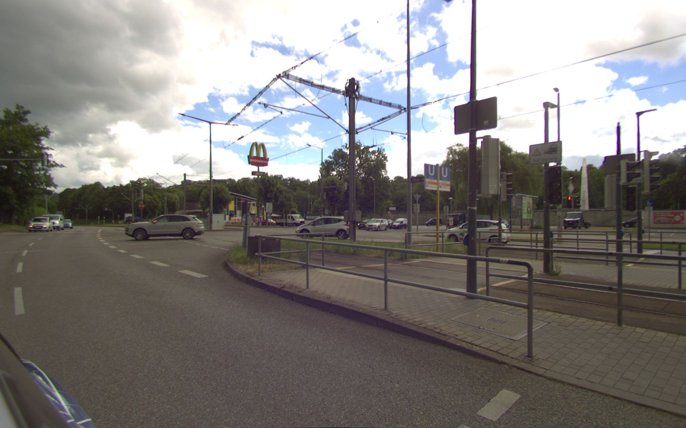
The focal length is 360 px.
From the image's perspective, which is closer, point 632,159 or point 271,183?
point 632,159

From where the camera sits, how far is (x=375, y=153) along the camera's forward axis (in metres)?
73.6

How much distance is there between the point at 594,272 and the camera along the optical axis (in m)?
8.87

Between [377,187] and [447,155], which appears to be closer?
[447,155]

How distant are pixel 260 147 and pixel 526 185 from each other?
147 feet

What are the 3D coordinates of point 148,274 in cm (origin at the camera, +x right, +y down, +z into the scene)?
(-509, 163, 961)

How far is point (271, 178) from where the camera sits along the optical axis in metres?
61.6

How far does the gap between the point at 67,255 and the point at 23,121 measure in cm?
4003

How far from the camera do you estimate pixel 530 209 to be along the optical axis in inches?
1727

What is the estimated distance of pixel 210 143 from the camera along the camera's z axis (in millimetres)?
37305

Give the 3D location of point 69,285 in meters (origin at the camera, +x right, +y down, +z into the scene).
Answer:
(-6.24, 1.64, 8.29)

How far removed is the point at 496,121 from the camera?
5.66 meters

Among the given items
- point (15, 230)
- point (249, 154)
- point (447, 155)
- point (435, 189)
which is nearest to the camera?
point (435, 189)

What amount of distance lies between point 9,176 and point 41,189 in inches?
273

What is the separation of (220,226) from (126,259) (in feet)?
89.5

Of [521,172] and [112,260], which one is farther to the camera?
[521,172]

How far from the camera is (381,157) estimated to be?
7545cm

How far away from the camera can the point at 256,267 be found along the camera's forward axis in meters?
9.40

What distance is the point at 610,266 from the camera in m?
10.0

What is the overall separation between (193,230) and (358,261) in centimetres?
1642

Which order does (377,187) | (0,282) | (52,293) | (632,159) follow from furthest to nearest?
1. (377,187)
2. (632,159)
3. (0,282)
4. (52,293)

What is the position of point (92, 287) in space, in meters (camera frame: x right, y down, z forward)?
(-5.37, 1.60, 7.82)

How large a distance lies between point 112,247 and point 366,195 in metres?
59.1
